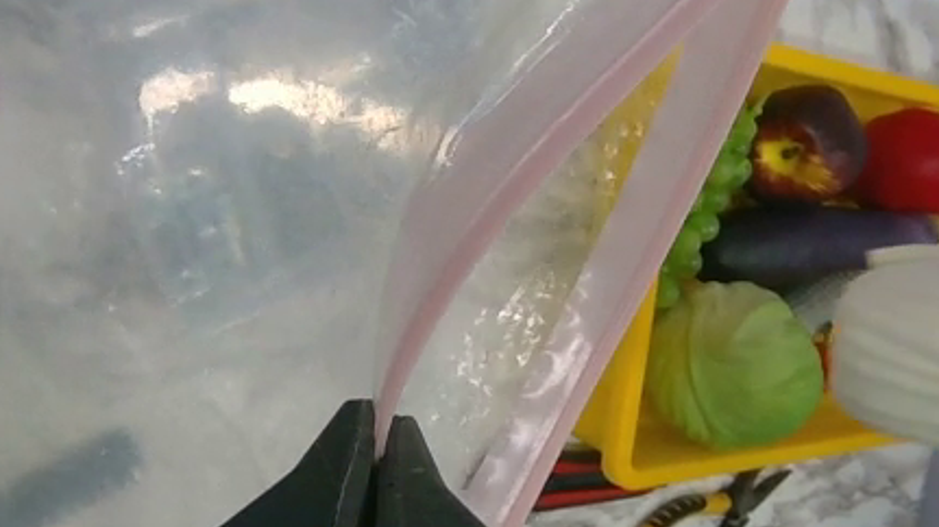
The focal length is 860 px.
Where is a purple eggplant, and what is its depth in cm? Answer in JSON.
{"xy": [776, 249], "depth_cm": 51.5}
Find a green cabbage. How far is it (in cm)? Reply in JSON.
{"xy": [733, 360], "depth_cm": 46.9}
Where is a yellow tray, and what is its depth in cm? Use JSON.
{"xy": [645, 451], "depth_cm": 49.4}
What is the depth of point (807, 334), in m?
0.475
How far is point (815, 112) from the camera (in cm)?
48.4
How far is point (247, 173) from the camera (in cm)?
37.5
